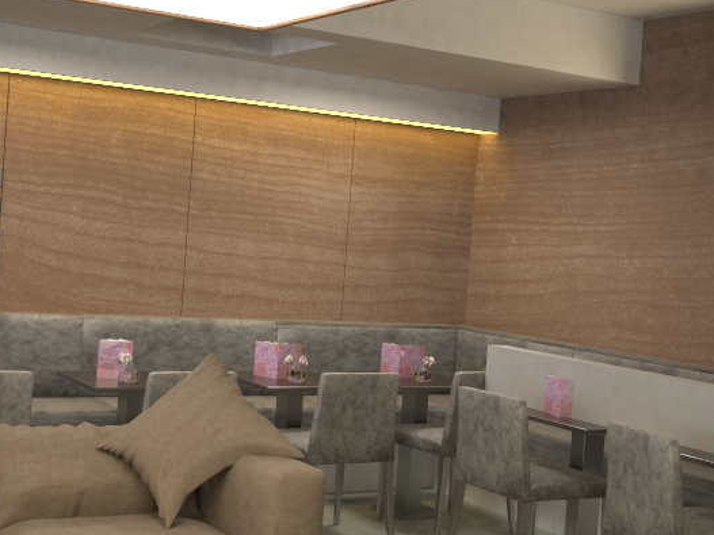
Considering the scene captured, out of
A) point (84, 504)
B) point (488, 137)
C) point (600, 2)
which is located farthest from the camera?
point (488, 137)

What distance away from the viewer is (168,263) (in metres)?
6.11

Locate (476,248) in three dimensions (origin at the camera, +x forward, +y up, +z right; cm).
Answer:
(707, 11, 70)

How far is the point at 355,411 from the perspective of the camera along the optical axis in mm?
4977

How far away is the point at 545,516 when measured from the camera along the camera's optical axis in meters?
5.71

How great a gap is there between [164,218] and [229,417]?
2.52m

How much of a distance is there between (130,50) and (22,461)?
268 cm

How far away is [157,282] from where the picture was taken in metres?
6.09

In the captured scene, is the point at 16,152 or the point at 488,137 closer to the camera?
the point at 16,152

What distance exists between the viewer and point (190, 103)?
6117 millimetres

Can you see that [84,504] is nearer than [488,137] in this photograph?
Yes

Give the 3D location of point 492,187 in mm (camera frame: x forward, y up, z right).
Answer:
(6960, 465, 785)

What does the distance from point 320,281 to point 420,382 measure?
3.71 feet

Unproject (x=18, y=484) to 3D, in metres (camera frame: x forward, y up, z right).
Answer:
(3.57, -0.65, -1.01)

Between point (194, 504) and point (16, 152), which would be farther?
point (16, 152)

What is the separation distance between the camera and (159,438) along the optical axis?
369 centimetres

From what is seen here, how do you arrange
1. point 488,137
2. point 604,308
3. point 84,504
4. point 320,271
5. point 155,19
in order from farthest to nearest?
point 488,137, point 320,271, point 604,308, point 155,19, point 84,504

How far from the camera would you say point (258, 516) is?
3550 millimetres

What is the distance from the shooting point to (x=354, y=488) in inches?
246

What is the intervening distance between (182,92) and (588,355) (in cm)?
243

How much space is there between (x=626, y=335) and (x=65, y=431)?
10.5 feet

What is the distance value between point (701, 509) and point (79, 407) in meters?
2.76

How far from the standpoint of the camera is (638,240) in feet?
19.5
